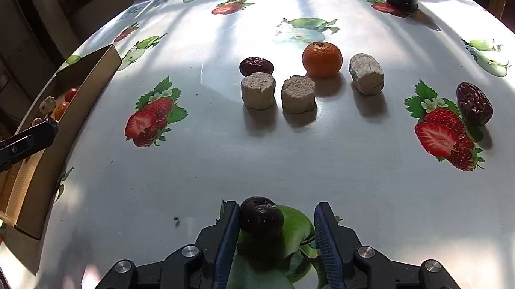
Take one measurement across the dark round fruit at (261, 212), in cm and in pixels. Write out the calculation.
Actual span ≈ 2.3 cm
Edge pixels: (261, 196), (261, 240)
Span in the image = 240 - 196 = 44 px
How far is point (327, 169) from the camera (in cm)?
14.5
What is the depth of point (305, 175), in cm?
14.4
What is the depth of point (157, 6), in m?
0.465
